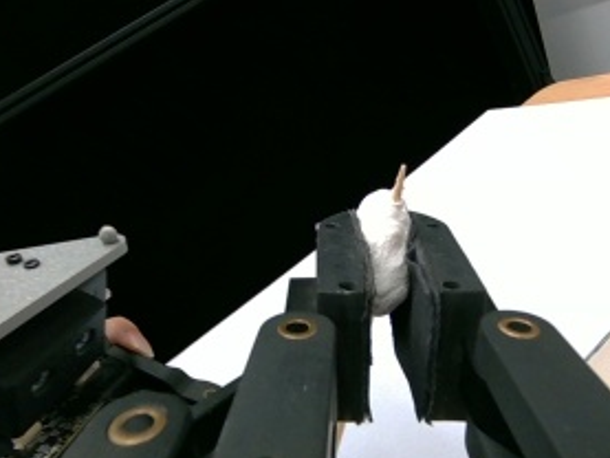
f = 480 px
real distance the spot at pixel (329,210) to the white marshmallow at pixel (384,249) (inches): 45
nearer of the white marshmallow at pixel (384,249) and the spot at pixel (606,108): white marshmallow at pixel (384,249)
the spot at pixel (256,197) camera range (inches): 46
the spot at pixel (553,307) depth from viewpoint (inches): 10
